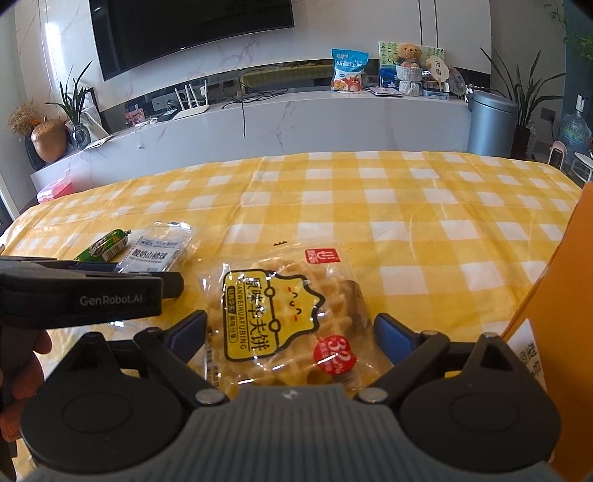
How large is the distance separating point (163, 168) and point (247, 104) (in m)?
0.61

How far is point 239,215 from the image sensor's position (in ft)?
0.85

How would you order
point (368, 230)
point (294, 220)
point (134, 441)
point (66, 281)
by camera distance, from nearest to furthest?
1. point (134, 441)
2. point (66, 281)
3. point (368, 230)
4. point (294, 220)

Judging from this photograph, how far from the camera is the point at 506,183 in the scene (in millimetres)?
264

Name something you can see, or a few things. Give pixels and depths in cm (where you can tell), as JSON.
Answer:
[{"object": "orange box", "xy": [556, 297]}, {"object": "waffle biscuit packet", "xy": [282, 315], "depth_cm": 13.4}]

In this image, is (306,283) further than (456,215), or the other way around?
(456,215)

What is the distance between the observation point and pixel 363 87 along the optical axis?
1.26 metres

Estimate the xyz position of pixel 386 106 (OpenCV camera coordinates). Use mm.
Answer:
(452, -690, 1141)

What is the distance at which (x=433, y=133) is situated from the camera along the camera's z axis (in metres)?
1.19

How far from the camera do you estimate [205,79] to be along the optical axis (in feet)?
4.31

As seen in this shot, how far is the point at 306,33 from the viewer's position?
1124 mm

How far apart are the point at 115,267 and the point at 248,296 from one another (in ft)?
0.41

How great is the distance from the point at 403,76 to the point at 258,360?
1505 millimetres

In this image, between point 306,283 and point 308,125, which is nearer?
point 306,283

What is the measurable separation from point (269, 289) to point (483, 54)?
6.047 ft

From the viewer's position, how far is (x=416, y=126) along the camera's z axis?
1184 millimetres

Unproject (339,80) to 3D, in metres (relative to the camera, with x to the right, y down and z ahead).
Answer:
(0.251, -0.892, 1.246)

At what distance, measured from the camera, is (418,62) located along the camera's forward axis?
1098 millimetres
